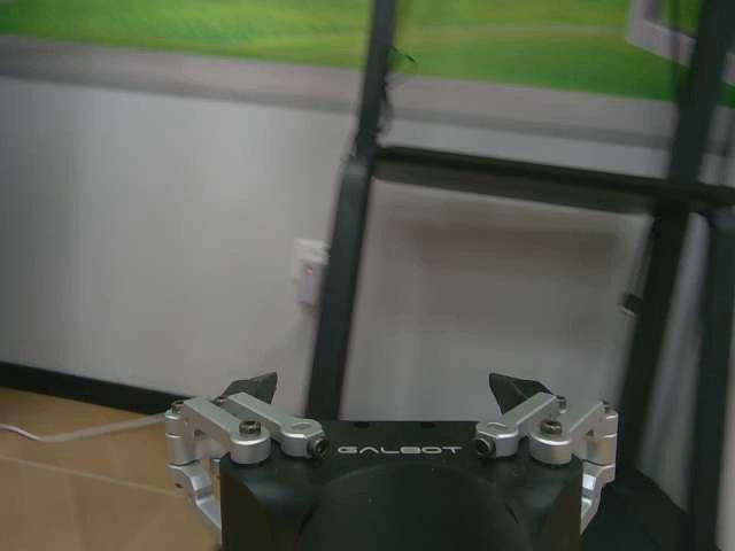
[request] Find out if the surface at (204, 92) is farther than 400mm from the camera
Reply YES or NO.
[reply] YES.
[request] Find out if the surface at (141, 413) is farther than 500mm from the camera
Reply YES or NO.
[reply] YES.
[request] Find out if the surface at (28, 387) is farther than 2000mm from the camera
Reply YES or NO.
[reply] NO.
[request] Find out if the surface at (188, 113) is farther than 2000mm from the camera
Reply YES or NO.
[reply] NO.
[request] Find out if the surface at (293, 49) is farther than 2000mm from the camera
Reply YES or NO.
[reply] NO.
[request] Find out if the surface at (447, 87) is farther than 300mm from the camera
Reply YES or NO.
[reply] YES.
